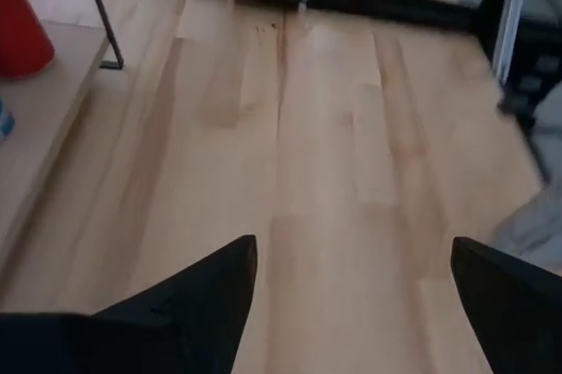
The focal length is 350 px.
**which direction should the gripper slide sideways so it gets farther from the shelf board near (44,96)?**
right

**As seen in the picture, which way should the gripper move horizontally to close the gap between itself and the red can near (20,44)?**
left

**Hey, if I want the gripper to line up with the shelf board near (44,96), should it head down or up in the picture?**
up

